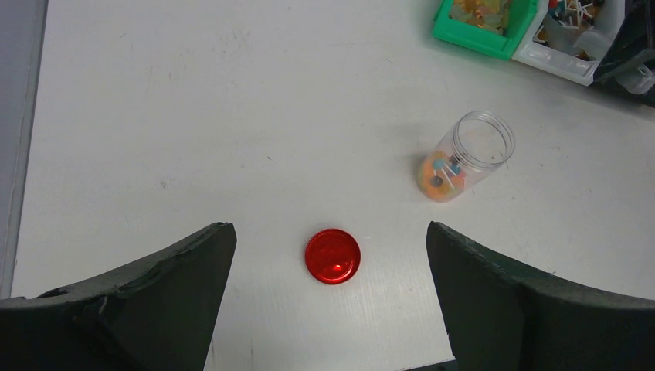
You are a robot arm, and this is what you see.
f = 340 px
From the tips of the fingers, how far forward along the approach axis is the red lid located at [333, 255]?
The red lid located at [333, 255] is 112 mm ahead.
